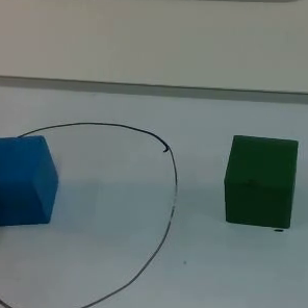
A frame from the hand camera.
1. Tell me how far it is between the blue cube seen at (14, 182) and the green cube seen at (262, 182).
approximately 18.2 cm
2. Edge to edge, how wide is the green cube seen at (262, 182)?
approximately 5.0 cm
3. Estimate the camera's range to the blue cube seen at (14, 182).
approximately 46.6 cm
